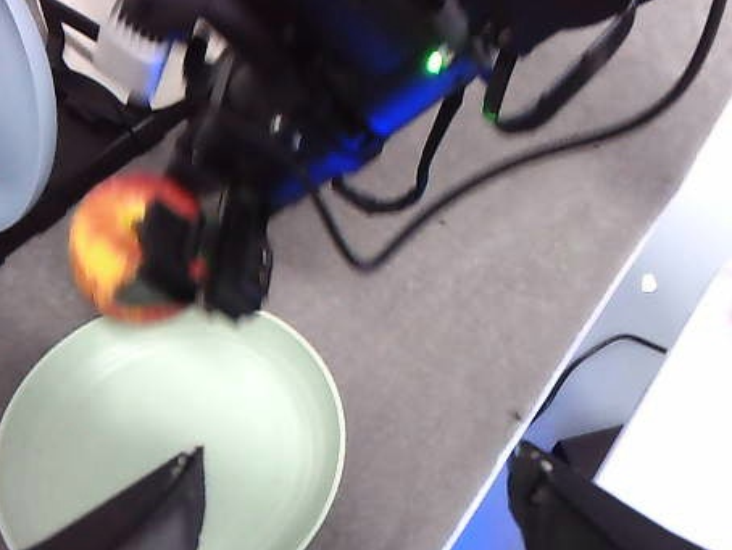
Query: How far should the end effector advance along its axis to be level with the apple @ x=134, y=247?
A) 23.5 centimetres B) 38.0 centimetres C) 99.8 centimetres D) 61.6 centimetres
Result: A
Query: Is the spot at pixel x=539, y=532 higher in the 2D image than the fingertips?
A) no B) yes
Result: A
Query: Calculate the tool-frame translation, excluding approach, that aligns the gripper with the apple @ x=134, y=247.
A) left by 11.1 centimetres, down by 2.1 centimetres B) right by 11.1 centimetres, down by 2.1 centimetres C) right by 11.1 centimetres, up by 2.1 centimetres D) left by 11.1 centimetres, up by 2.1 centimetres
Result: A
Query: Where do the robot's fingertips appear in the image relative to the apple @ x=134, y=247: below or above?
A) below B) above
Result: A
